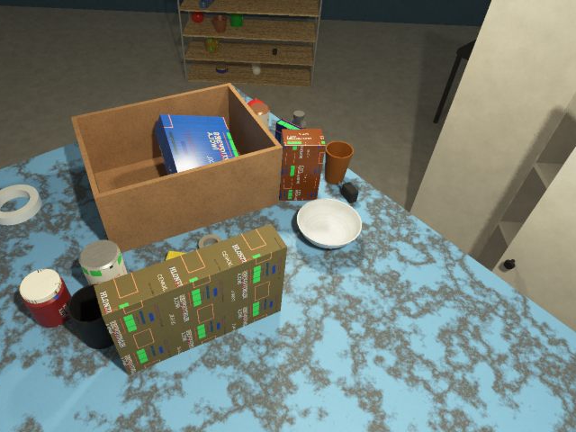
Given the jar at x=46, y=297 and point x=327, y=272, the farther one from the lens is point x=327, y=272.
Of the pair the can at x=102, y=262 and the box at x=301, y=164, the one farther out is the box.
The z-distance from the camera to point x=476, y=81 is 151.1 cm.
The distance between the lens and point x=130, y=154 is 110.5 cm.
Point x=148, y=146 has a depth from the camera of 111.5 cm.
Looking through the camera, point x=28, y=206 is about 96.6 cm away.
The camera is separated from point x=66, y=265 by 89.0 cm.
